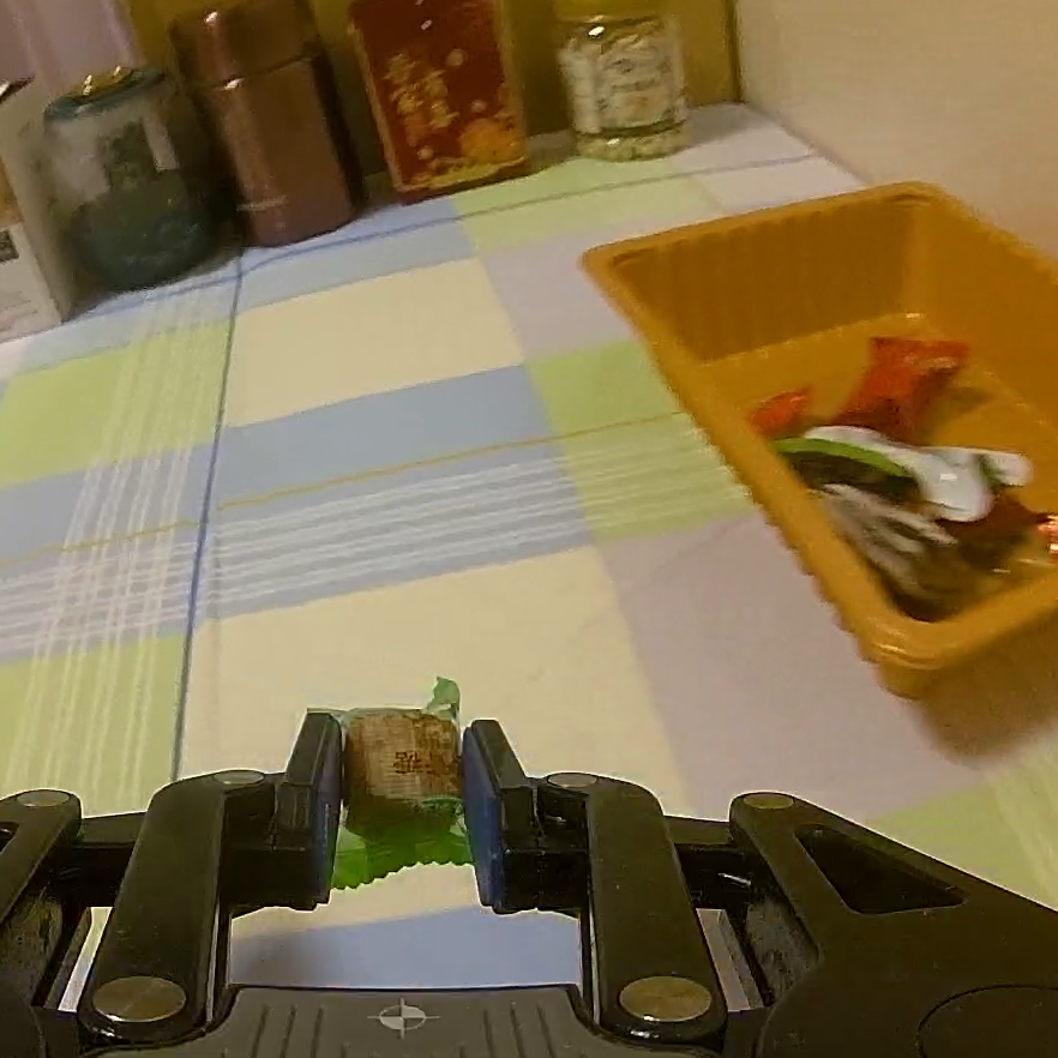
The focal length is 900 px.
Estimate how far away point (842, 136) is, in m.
0.57
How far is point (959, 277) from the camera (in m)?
0.39
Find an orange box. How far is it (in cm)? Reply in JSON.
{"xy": [746, 310], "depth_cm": 42.0}
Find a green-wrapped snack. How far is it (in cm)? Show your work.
Position in the image: (400, 753)
Edge pixels: (388, 708), (401, 867)
Size in pixels = sqrt((401 - 388)^2 + (867 - 708)^2) = 160 px
Real size ≈ 2.5 cm
Distance from the camera = focal length * real size / size in pixels = 900 * 2.5 / 160 = 14.1 cm
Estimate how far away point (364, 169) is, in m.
0.73
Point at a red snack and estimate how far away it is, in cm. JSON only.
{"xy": [906, 374], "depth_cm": 34.0}
